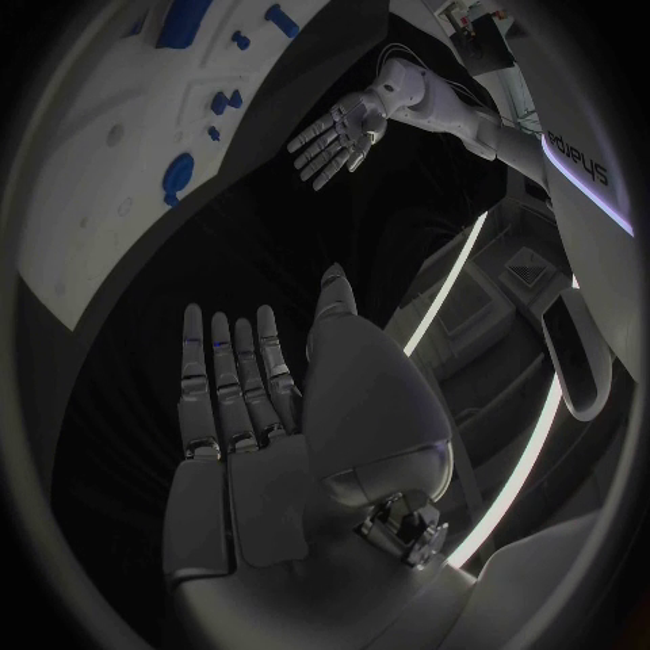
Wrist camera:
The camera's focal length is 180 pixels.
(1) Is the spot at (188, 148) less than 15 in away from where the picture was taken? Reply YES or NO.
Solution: YES
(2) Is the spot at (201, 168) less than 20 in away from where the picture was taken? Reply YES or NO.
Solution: YES
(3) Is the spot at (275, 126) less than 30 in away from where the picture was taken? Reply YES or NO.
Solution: YES
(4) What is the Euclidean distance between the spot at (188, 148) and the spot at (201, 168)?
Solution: approximately 76 mm
